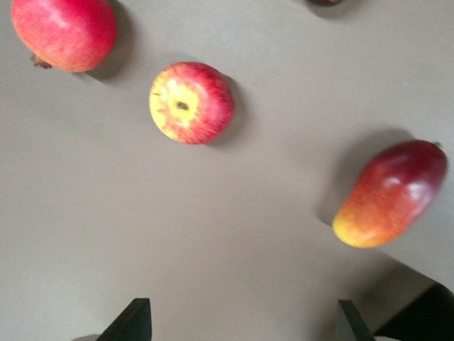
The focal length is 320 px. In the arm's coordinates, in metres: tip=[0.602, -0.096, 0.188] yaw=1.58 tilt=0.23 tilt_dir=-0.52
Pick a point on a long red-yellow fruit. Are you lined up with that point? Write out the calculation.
Long red-yellow fruit: pixel (397, 185)
Spot straight below the gripper: (274, 203)
Gap right in the image ≈ 0.112 m
Gap up in the image ≈ 0.037 m
Image right, in the arm's axes = (cos(yaw), sin(yaw)) = (cos(1.58), sin(1.58)) = (-0.009, 1.000)
Image up, in the arm's axes = (-sin(yaw), cos(yaw)) = (-1.000, -0.009)
Move = gap right · image right + gap up · image up = 0.112 · (-0.009, 1.000) + 0.037 · (-1.000, -0.009) = (-0.038, 0.112) m
New position = tip + move = (0.602, -0.096) + (-0.038, 0.112) = (0.564, 0.016) m
Distance to move = √((-0.038)² + 0.112²) = 0.118 m
Lined up (within 0.02 m)? 0.118 ≥ 0.02, so no
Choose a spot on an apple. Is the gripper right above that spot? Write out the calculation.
Apple: pixel (191, 101)
Spot straight below the gripper: (274, 203)
Gap right in the image ≈ -0.063 m
Gap up in the image ≈ 0.110 m
Image right, in the arm's axes = (cos(yaw), sin(yaw)) = (cos(1.58), sin(1.58)) = (-0.009, 1.000)
Image up, in the arm's axes = (-sin(yaw), cos(yaw)) = (-1.000, -0.009)
Move = gap right · image right + gap up · image up = -0.063 · (-0.009, 1.000) + 0.110 · (-1.000, -0.009) = (-0.109, -0.064) m
New position = tip + move = (0.602, -0.096) + (-0.109, -0.064) = (0.493, -0.160) m
Distance to move = √((-0.109)² + (-0.064)²) = 0.126 m
Lined up (within 0.02 m)? 0.126 ≥ 0.02, so no
